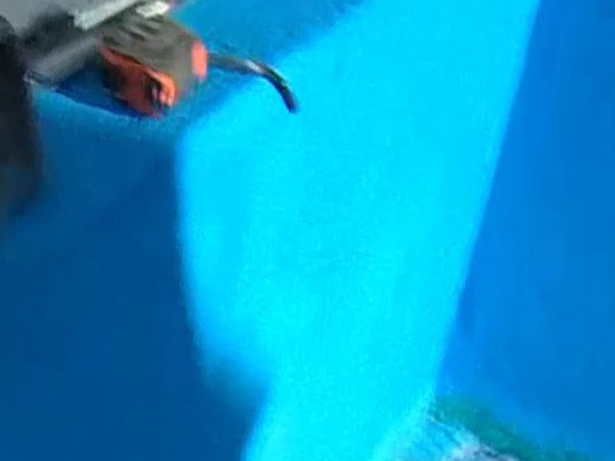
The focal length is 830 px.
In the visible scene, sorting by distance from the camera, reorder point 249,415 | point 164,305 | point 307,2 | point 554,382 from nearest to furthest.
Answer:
point 307,2 → point 164,305 → point 249,415 → point 554,382

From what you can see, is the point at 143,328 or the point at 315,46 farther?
the point at 143,328

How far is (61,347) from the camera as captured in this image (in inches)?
41.43

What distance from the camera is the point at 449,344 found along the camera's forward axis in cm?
149.0

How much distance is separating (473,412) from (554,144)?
51.4cm

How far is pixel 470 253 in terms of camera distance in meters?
1.42

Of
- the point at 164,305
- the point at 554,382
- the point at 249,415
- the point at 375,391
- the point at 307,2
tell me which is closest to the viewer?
the point at 307,2

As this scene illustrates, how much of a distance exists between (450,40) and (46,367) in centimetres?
65.0

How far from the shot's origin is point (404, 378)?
144.9cm

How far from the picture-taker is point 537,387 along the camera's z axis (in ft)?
5.20

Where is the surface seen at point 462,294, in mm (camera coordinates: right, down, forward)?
(265, 113, 1454)

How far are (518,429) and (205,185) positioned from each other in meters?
0.94

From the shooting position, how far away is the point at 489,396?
155.8 centimetres

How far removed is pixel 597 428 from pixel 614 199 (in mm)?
448

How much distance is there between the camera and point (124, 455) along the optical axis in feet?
3.79

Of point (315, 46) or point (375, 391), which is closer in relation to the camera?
point (315, 46)

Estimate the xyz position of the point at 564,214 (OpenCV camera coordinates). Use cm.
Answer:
(43.7, -2.4, 147.7)

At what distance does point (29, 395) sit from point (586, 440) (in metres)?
1.07

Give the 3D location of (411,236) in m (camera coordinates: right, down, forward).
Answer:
(0.159, 0.011, 1.307)

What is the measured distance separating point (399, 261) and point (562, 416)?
54.2 cm

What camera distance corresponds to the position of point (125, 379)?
110.6 centimetres

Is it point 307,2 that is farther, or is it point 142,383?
point 142,383

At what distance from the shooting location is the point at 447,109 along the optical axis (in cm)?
115.6
